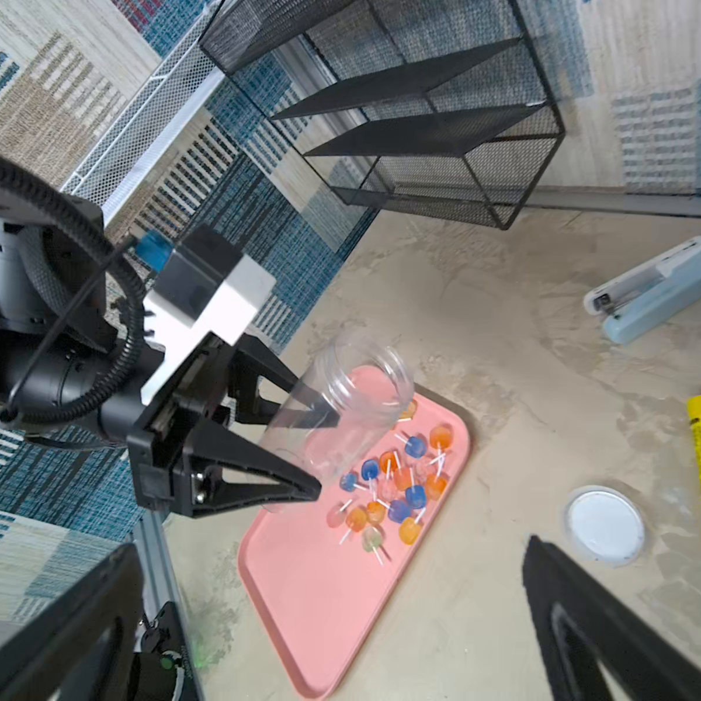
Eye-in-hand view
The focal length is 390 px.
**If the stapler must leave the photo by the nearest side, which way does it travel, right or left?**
right

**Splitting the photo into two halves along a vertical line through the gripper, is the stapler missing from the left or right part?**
left

